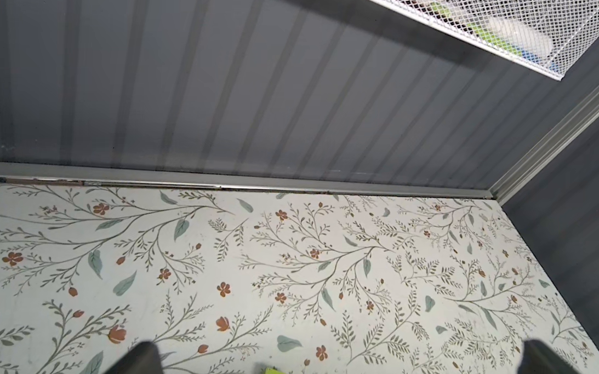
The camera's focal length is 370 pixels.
[request] Quick one: depth of the point at (154, 157)? Report lengths in mm. Roughly is fine. Format: JSON
[reply] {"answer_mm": 552}
[request] Is the distance from the camera to the point at (296, 88) smaller than the distance from the camera to the point at (563, 370)? Format: JSON
[reply] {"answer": false}
[request] What is the distance between the camera and the point at (432, 51)? Report lengths in mm. Roughly is fine. Format: JSON
[reply] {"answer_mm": 528}
[request] What's the z-distance of the point at (330, 291) from the camera? Report lengths in mm. Roughly is fine. Format: JSON
[reply] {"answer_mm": 536}
